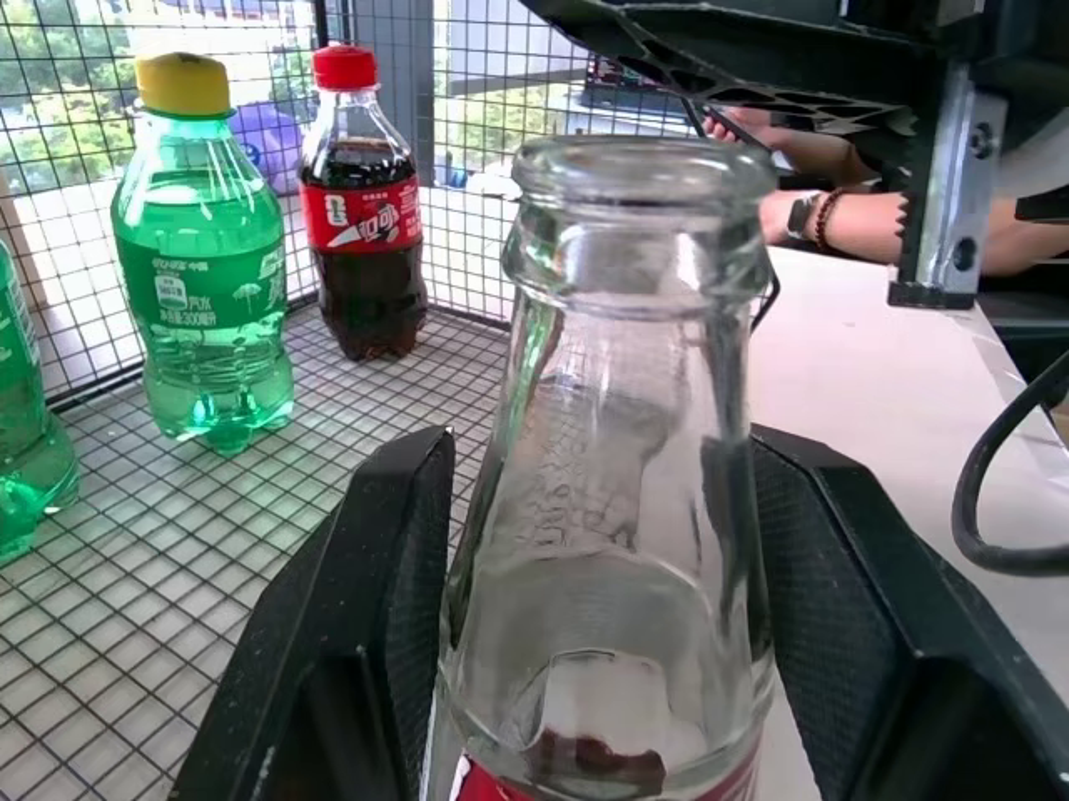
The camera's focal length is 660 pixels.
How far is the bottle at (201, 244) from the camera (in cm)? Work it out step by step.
True size ≈ 15.8 cm
Edge pixels: (169, 54), (236, 452)
Apparent size = sqrt((236 - 169)^2 + (452 - 54)^2) = 404 px
Distance from the camera = focal length * true size / apparent size = 660 * 15.8 / 404 = 25.8 cm
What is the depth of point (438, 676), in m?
0.086
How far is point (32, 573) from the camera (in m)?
0.233
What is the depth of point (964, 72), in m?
0.114
